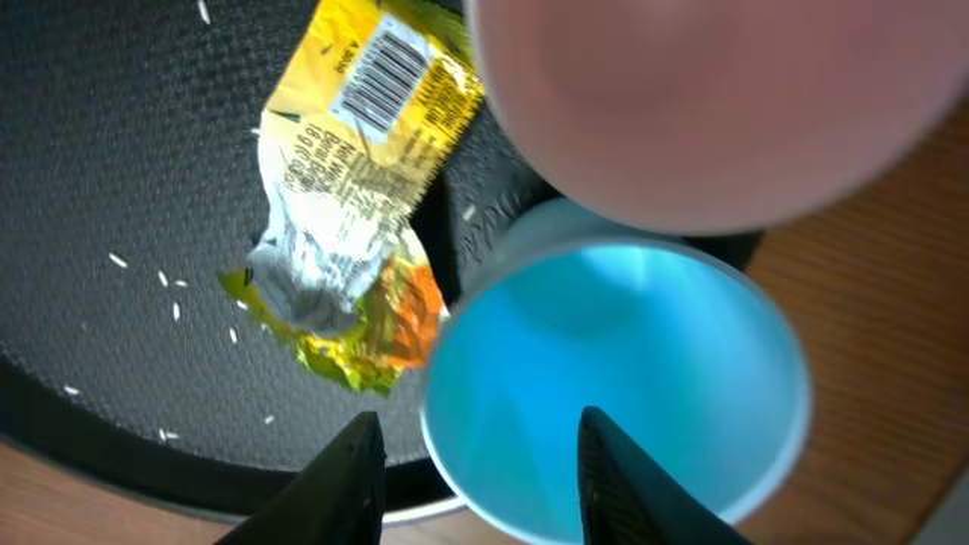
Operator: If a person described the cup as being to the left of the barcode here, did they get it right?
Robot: No.
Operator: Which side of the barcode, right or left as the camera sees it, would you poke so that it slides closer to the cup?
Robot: Left.
